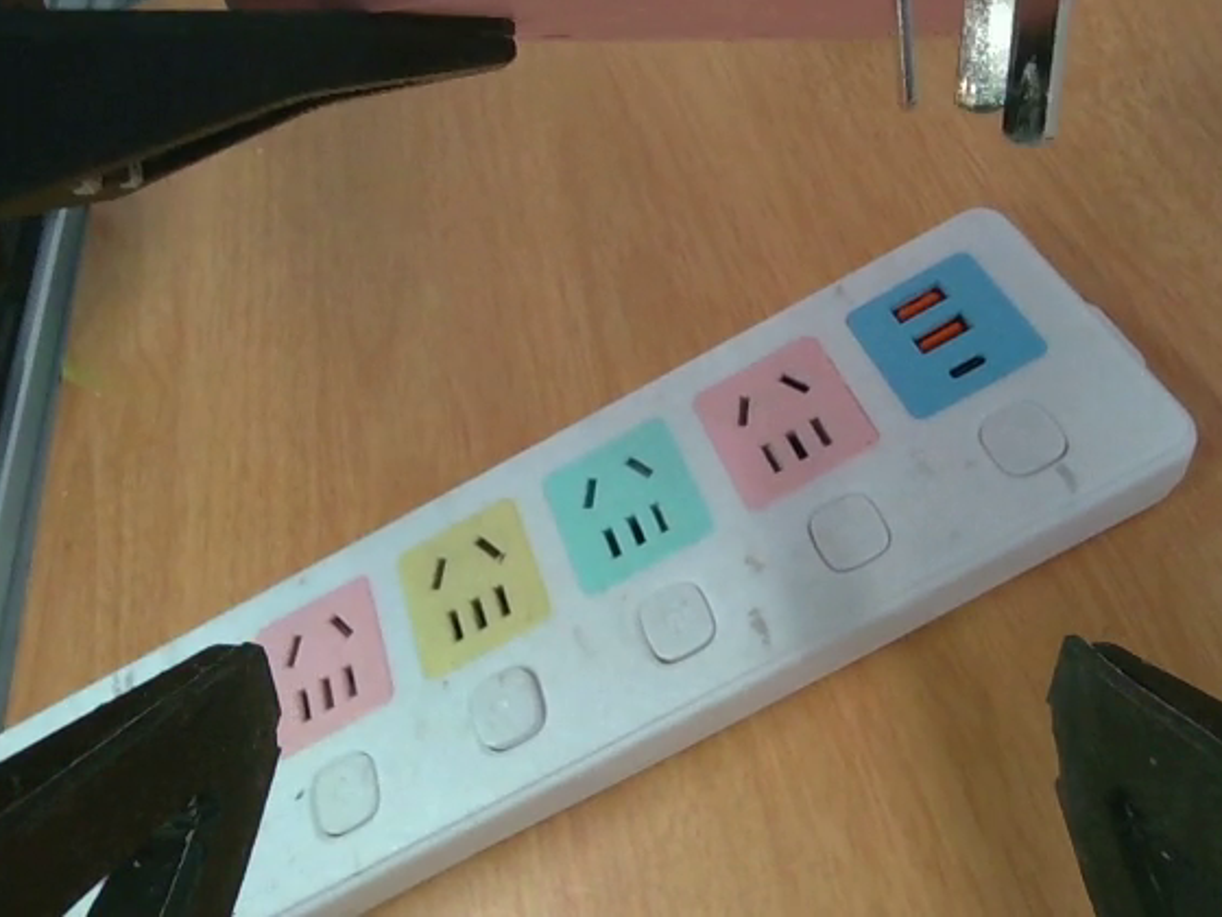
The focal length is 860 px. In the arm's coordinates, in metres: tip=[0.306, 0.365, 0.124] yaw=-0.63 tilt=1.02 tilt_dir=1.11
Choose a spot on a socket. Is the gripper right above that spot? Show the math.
Socket: at (784, 420)
Spot straight below the gripper: (798, 795)
Gap right in the image ≈ 0.007 m
Gap up in the image ≈ 0.077 m
Image right, in the arm's axes = (cos(yaw), sin(yaw)) = (cos(-0.63), sin(-0.63)) = (0.808, -0.589)
Image up, in the arm's axes = (-sin(yaw), cos(yaw)) = (0.589, 0.808)
Move = gap right × image right + gap up × image up = 0.007 × (0.808, -0.589) + 0.077 × (0.589, 0.808) = (0.051, 0.058) m
Target = tip + move = (0.306, 0.365) + (0.051, 0.058) = (0.357, 0.423) m
Distance to move = √(0.051² + 0.058²) = 0.077 m
Lined up (within 0.02 m)? 0.077 ≥ 0.02, so no
